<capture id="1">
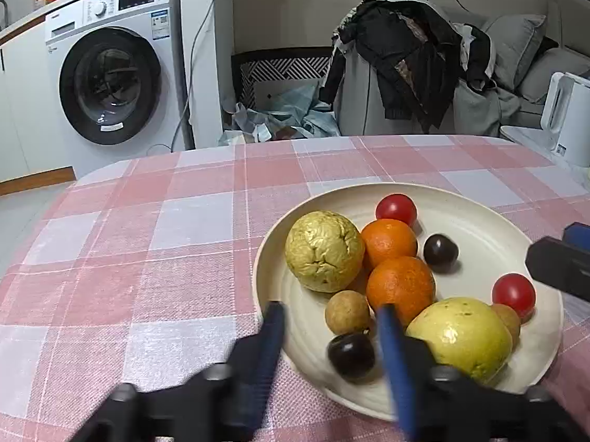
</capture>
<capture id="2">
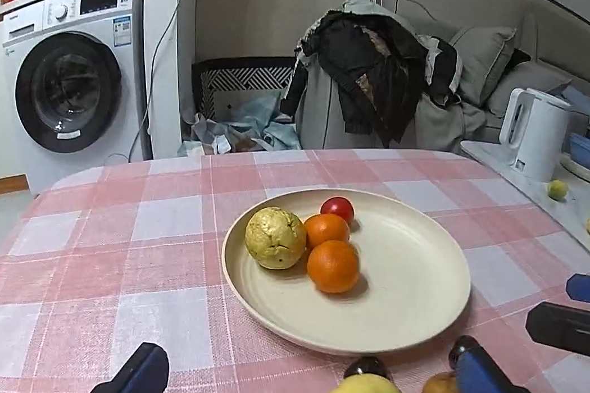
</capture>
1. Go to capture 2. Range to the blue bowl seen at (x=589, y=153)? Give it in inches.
The blue bowl seen at (x=589, y=153) sits about 31.0in away.
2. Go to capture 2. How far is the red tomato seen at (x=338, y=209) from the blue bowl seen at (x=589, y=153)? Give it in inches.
39.2in
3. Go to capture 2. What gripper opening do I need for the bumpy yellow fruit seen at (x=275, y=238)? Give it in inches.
roughly 1.9in
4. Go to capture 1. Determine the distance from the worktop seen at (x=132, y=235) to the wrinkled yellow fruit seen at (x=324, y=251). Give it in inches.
Close to 7.3in.
